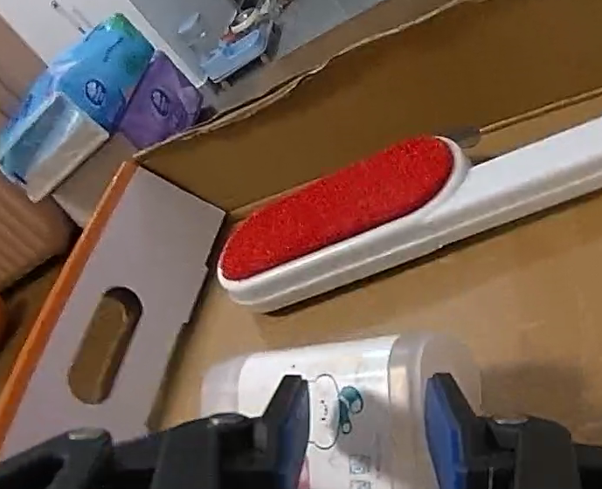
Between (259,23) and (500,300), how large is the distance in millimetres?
3042

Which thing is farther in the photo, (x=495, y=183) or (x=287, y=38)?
(x=287, y=38)

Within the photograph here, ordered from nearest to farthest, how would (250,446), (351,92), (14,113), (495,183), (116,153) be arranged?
(250,446)
(495,183)
(351,92)
(116,153)
(14,113)

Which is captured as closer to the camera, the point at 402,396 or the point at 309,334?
the point at 402,396

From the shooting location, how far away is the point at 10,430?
269 millimetres

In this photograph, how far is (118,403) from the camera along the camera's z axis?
0.304m

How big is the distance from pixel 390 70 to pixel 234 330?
14.6 cm

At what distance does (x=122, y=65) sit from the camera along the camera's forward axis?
0.484m

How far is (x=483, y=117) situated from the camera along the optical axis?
288 mm

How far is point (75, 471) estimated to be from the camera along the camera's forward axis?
0.082m

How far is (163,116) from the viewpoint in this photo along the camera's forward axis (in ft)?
1.679

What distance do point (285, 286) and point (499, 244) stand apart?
0.095 metres

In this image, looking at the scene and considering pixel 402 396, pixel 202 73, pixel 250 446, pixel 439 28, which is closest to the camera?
pixel 250 446

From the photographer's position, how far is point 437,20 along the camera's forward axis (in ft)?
0.860

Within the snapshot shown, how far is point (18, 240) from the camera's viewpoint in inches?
21.05

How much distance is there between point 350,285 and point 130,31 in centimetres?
33.7

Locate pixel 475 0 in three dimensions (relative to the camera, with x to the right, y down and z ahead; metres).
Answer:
(0.071, -0.102, 0.250)

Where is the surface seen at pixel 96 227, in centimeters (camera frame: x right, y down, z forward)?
(-11.1, -0.9, 34.1)

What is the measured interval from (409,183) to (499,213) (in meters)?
0.040

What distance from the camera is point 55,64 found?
0.478 metres

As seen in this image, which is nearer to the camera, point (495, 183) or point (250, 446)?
point (250, 446)

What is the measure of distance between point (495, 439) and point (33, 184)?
45.7 centimetres

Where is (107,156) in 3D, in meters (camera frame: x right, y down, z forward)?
(-0.145, -0.065, 0.470)
